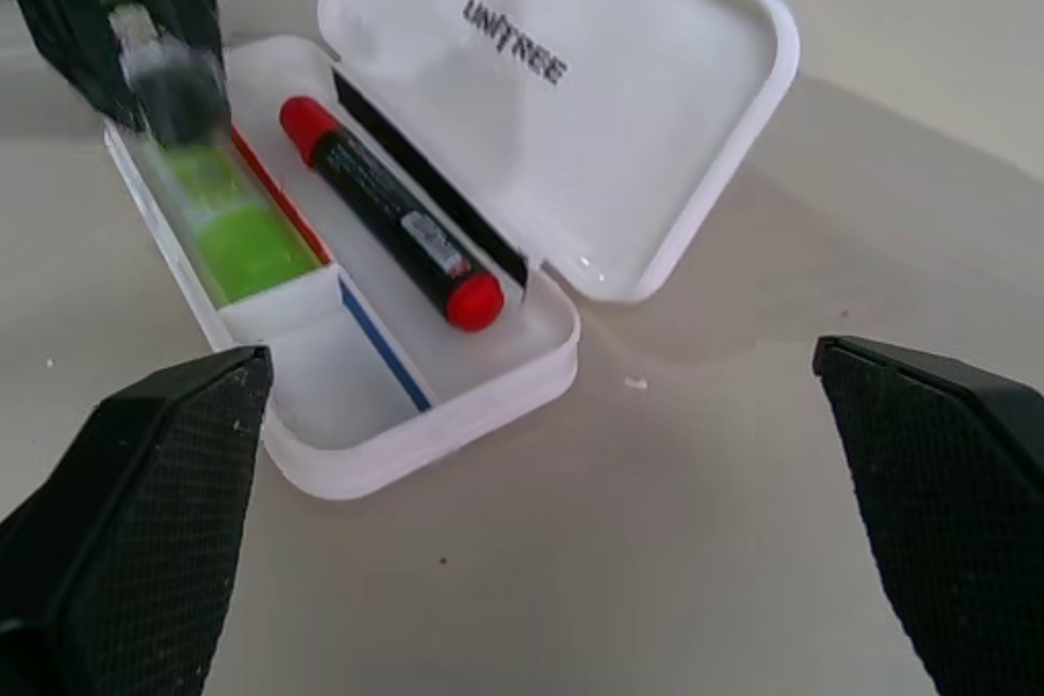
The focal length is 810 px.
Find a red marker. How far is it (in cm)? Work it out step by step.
Location: (441, 267)
Opposite edges: (370, 230), (410, 191)
Span in pixels = √((410 - 370)² + (230 - 191)²) = 56 px
Physical span ≈ 1.7 cm
Depth = focal length · physical span / span in pixels = 810 · 1.7 / 56 = 24.6 cm
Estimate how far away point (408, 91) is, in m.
0.29
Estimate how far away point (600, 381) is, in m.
0.23
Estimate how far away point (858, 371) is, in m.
0.09
